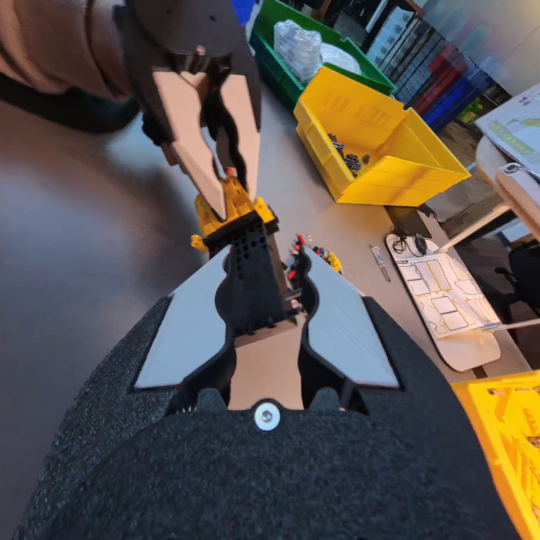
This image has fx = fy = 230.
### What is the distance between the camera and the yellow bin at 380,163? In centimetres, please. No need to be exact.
Around 30 cm

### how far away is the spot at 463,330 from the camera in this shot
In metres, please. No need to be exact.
Around 0.33 m

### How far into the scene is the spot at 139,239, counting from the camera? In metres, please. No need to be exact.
Around 0.21 m

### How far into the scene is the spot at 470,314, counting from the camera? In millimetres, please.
Around 352 mm

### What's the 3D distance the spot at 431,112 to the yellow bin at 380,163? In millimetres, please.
Around 5157 mm

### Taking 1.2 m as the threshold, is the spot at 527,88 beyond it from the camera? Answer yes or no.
Yes

